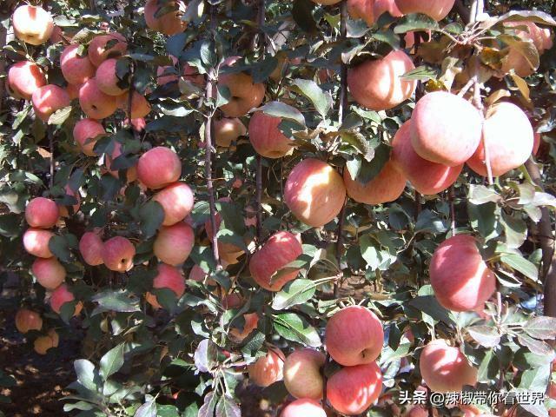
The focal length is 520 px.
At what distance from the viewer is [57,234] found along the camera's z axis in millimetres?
1652

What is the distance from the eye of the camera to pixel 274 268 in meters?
1.04

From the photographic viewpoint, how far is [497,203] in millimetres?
681

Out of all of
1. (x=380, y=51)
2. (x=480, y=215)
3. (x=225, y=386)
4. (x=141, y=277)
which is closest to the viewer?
(x=480, y=215)

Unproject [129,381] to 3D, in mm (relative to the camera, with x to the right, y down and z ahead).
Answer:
(-362, 424, 1267)

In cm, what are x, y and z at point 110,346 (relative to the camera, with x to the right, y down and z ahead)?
(-61, 51, 190)

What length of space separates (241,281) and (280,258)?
29 cm

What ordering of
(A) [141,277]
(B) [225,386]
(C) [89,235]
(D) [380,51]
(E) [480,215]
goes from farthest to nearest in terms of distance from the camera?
(C) [89,235], (A) [141,277], (B) [225,386], (D) [380,51], (E) [480,215]

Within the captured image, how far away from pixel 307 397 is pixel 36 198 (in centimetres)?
113

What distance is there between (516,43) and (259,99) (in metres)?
0.62

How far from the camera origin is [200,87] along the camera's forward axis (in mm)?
1164

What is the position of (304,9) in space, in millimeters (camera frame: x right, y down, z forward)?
(55, -411, 1068)

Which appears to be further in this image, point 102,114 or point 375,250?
point 102,114

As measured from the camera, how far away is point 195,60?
1.08 m

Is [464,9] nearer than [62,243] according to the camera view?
Yes

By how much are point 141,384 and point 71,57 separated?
92 centimetres

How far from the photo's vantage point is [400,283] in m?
1.65

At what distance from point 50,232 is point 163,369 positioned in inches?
29.0

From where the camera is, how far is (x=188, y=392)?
114 cm

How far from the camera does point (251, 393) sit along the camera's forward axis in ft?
8.20

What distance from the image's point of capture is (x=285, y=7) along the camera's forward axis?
2.66 meters

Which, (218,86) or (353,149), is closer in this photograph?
(353,149)

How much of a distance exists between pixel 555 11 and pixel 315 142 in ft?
4.09
